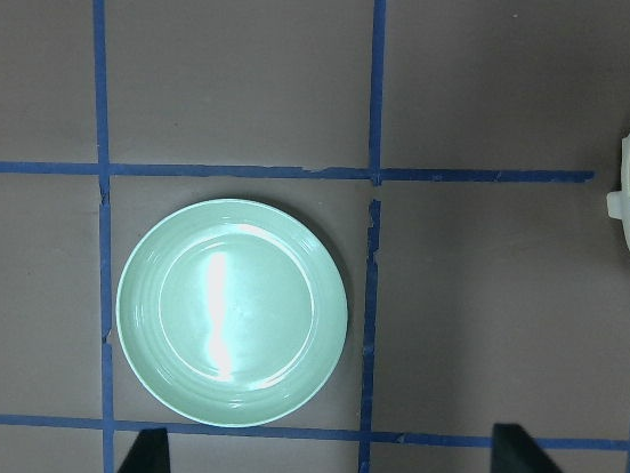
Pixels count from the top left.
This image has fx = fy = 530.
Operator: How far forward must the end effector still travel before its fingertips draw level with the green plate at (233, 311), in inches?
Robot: approximately 12.7 inches
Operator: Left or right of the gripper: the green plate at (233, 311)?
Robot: left
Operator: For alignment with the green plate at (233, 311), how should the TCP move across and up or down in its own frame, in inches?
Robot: 2.5 inches to the left and 1.4 inches down
